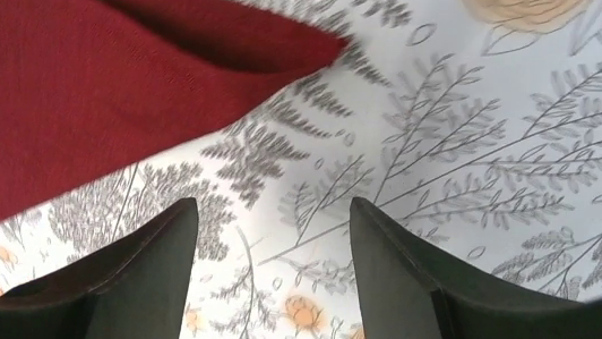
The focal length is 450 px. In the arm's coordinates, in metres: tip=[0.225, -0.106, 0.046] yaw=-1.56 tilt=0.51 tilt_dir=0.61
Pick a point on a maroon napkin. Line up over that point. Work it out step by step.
Maroon napkin: pixel (66, 66)
Going straight down, the gripper lands at: (300, 160)
Gap right in the picture ≈ -0.105 m
Gap up in the picture ≈ 0.031 m
Picture right, in the arm's axes = (cos(yaw), sin(yaw)) = (cos(-1.56), sin(-1.56)) = (0.011, -1.000)
Picture up, in the arm's axes = (-sin(yaw), cos(yaw)) = (1.000, 0.011)
Move = gap right × picture right + gap up × picture up = -0.105 × (0.011, -1.000) + 0.031 × (1.000, 0.011) = (0.030, 0.105) m
Target = tip + move = (0.225, -0.106) + (0.030, 0.105) = (0.255, -0.001) m
Length of the move = √(0.030² + 0.105²) = 0.109 m
Lined up to begin with (within 0.02 m)? 0.109 ≥ 0.02, so no
